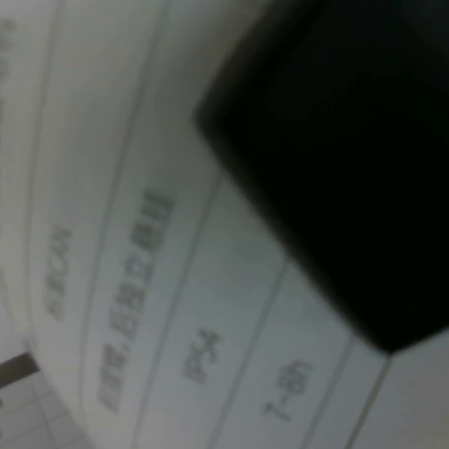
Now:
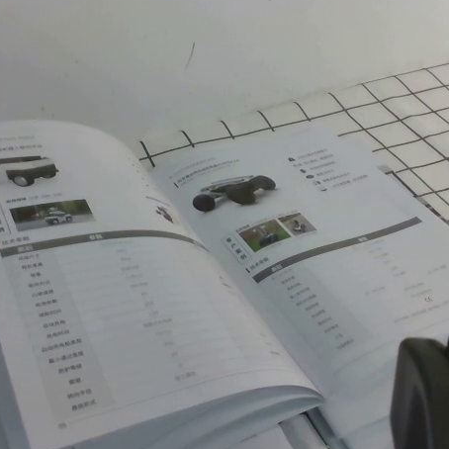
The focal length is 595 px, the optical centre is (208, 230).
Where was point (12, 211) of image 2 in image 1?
out of view
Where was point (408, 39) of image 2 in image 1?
out of view
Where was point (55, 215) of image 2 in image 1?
out of view
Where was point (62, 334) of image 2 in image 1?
out of view
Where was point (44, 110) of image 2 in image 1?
out of view
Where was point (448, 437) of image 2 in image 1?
on the gripper
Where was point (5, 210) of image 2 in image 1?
out of view
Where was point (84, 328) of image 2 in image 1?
out of view
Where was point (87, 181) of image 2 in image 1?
out of view
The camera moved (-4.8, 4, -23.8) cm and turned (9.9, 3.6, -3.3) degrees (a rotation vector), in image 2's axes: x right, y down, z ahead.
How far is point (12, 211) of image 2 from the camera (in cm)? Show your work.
Match in image 1: out of view, so can't triangulate
Estimated depth ~ 40.2 cm
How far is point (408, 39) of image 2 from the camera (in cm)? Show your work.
Match in image 1: out of view, so can't triangulate
Estimated depth ~ 72.5 cm
